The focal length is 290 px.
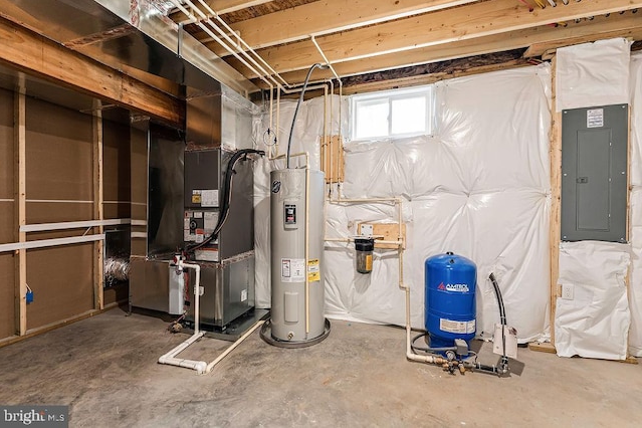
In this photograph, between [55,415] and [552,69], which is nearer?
[55,415]

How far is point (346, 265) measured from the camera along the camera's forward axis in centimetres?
319

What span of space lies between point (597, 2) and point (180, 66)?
122 inches

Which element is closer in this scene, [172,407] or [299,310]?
[172,407]

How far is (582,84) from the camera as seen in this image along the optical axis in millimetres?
2420

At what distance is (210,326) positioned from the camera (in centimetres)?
289

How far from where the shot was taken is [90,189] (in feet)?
11.0

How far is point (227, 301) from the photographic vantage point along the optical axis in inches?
114

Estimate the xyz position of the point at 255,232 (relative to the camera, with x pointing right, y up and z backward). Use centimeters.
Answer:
(-79, -23, -348)

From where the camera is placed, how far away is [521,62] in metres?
2.69

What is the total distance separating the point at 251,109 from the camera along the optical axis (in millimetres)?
3340

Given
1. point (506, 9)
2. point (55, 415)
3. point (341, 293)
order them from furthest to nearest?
1. point (341, 293)
2. point (506, 9)
3. point (55, 415)

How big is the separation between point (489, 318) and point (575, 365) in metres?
0.64

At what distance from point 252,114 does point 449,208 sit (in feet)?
8.03

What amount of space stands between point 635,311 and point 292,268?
2849 millimetres

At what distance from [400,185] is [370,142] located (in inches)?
22.6

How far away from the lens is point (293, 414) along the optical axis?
174 centimetres

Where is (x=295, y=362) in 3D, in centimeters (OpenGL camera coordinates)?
(-21, -121, -234)

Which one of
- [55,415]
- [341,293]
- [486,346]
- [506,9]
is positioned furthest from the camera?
[341,293]

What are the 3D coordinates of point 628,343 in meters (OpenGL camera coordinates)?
(2.54, -1.07, -2.38)

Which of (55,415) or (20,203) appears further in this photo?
(20,203)

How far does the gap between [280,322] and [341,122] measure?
7.14 feet

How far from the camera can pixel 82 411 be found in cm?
175
